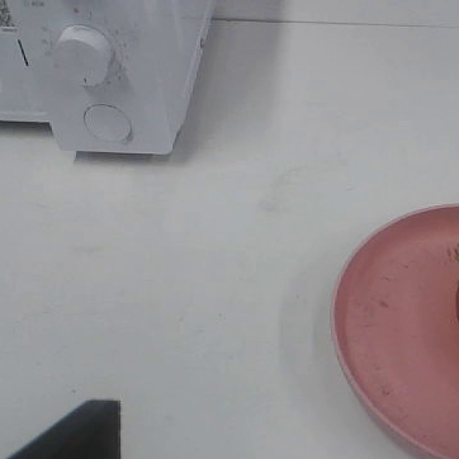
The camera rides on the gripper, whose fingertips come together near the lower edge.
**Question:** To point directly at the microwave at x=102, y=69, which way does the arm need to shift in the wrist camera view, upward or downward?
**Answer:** Move up in the image.

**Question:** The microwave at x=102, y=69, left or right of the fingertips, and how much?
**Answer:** 13.4 cm to the left, more or less.

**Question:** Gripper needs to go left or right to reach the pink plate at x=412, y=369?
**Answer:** That's right.

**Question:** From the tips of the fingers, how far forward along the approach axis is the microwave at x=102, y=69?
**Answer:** 36.3 cm more.

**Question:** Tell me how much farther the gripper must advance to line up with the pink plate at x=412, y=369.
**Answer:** Around 25.5 cm forward.

